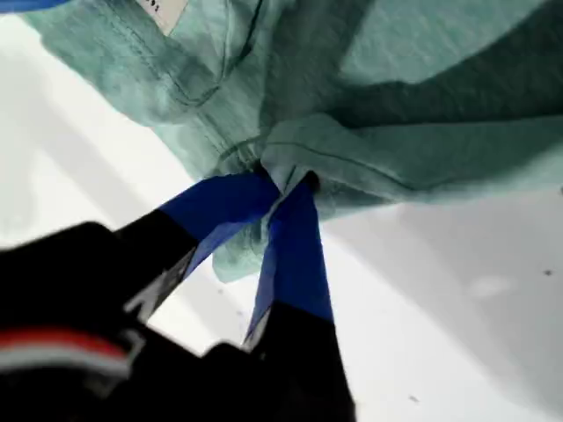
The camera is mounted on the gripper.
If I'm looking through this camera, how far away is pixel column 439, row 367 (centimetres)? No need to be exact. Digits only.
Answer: 17
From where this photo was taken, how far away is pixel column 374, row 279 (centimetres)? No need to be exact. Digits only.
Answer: 16
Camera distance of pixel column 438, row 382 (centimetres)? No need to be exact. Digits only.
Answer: 18
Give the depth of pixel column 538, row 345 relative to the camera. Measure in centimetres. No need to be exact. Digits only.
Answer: 14
